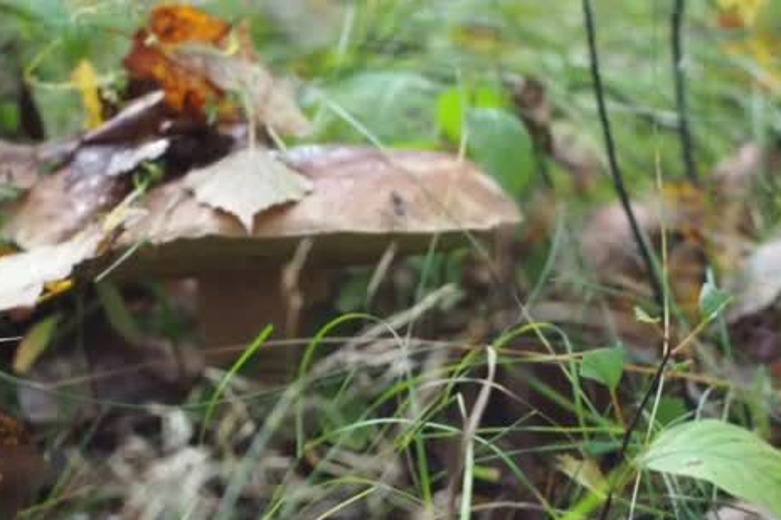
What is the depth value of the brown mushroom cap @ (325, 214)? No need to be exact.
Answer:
0.41 m
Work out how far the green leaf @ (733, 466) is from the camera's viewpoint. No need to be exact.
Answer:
0.33 m
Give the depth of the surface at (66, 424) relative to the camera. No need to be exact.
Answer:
0.47 m
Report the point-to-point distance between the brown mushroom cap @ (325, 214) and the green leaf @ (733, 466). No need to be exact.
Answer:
0.14 m
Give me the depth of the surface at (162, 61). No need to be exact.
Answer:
0.45 m
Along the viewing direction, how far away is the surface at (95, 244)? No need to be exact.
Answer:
0.40 m
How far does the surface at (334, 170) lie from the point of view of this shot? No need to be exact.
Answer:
0.43 m
